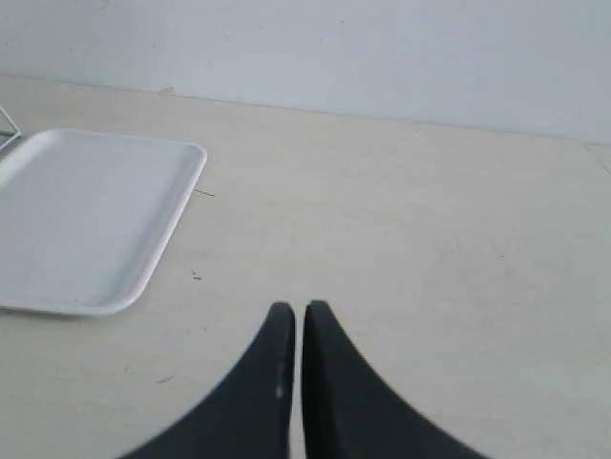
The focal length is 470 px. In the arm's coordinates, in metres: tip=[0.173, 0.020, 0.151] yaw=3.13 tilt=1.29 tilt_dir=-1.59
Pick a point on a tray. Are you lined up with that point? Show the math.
Tray: pixel (86, 220)
Spot straight below the gripper: below the image
Gap right in the image ≈ -0.182 m
Gap up in the image ≈ 0.256 m
Image right, in the arm's axes = (cos(yaw), sin(yaw)) = (cos(3.13), sin(3.13)) = (-1.000, 0.012)
Image up, in the arm's axes = (-sin(yaw), cos(yaw)) = (-0.012, -1.000)
Move = gap right * image right + gap up * image up = -0.182 * (-1.000, 0.012) + 0.256 * (-0.012, -1.000) = (0.179, -0.258) m
New position = tip + move = (0.173, 0.020) + (0.179, -0.258) = (0.352, -0.238) m
Length of the move = sqrt(0.179^2 + (-0.258)^2) = 0.314 m
Lined up (within 0.02 m)? 0.314 >= 0.02, so no
